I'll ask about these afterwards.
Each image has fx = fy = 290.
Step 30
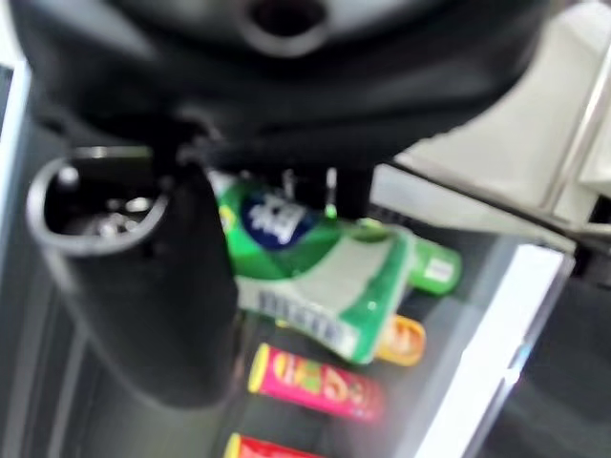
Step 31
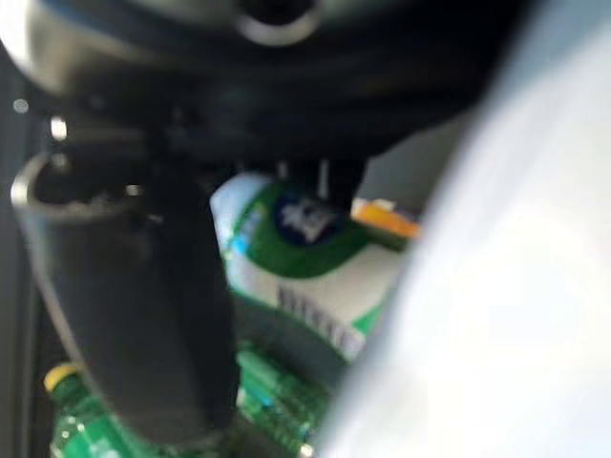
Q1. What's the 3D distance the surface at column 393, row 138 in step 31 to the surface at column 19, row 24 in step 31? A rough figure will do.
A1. The distance separating the surface at column 393, row 138 in step 31 and the surface at column 19, row 24 in step 31 is roughly 7 centimetres.

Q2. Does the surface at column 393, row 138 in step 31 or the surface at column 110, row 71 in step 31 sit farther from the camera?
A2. As for the surface at column 393, row 138 in step 31 and the surface at column 110, row 71 in step 31, the farther away is the surface at column 393, row 138 in step 31.

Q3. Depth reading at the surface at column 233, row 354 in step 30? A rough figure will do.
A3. The surface at column 233, row 354 in step 30 is at a depth of 10 centimetres.

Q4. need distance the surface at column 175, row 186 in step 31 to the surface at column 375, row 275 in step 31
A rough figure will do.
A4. Going straight from the surface at column 175, row 186 in step 31 to the surface at column 375, row 275 in step 31 covers 6 centimetres.

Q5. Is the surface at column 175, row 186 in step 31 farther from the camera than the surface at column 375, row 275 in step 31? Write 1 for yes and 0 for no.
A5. 0

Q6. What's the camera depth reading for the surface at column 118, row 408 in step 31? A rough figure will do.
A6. From the lens, the surface at column 118, row 408 in step 31 is about 7 centimetres away.

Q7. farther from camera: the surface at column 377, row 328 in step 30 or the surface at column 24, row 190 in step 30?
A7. Depth comparison of the surface at column 377, row 328 in step 30 and the surface at column 24, row 190 in step 30: the farther is the surface at column 24, row 190 in step 30.

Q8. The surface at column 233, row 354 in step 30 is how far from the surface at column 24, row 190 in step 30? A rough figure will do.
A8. A string stretched from the surface at column 24, row 190 in step 30 to the surface at column 233, row 354 in step 30 would measure 24 centimetres.

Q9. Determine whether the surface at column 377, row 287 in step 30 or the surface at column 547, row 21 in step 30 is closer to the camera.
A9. From the camera's viewpoint, the closer of the surface at column 377, row 287 in step 30 and the surface at column 547, row 21 in step 30 is the surface at column 547, row 21 in step 30.

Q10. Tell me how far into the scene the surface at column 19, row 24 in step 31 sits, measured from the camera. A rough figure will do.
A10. Measured from the camera, the surface at column 19, row 24 in step 31 is 4 centimetres away.

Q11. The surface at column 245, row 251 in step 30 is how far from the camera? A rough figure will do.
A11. The surface at column 245, row 251 in step 30 has a depth from the camera of 10 centimetres.

